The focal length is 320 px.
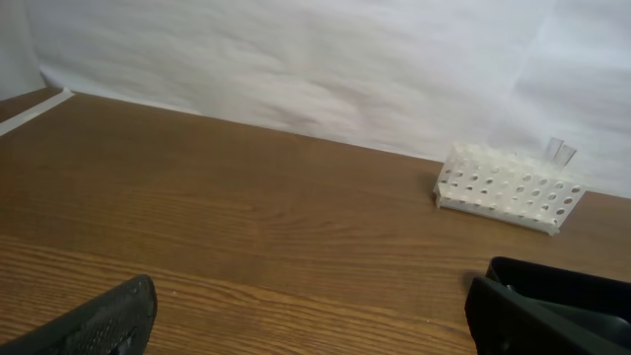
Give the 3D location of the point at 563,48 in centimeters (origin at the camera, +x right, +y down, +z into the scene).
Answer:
(42.3, -21.5, 52.5)

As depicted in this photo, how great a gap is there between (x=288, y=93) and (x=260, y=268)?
37.5cm

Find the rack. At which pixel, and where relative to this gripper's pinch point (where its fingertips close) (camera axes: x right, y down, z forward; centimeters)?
(508, 187), offset (28.5, -2.2, 35.7)

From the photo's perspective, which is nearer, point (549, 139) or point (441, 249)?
point (441, 249)

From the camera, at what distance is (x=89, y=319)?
7.2 cm

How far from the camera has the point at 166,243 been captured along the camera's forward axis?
13.38 inches

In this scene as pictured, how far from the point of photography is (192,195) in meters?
0.418

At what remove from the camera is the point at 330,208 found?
17.44 inches

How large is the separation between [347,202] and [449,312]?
195mm

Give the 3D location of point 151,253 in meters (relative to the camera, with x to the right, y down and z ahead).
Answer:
(-0.160, 0.077, 0.325)

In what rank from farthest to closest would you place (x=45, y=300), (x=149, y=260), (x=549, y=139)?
(x=549, y=139)
(x=149, y=260)
(x=45, y=300)

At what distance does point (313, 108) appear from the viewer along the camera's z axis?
617mm

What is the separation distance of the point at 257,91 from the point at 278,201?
0.266 m

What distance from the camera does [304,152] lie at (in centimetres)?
58.1

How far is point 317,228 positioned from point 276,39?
1.140 feet

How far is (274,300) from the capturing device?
0.985ft

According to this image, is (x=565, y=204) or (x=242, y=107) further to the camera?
(x=242, y=107)

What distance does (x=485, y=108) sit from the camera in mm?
584
